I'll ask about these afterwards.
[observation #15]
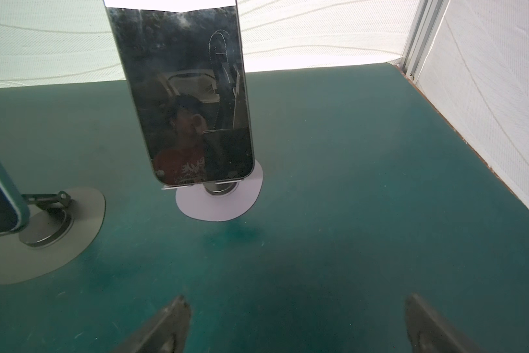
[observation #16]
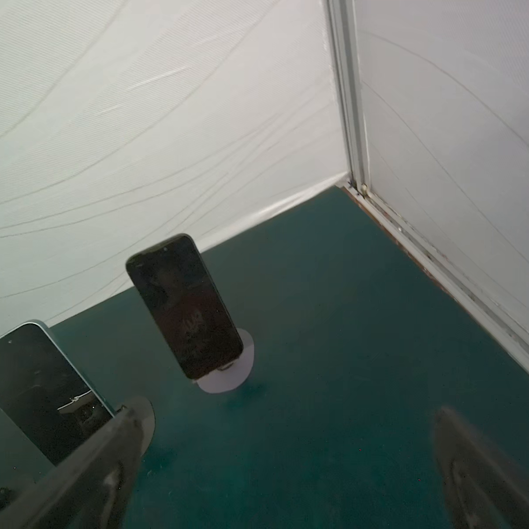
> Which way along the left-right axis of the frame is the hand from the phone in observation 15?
Right
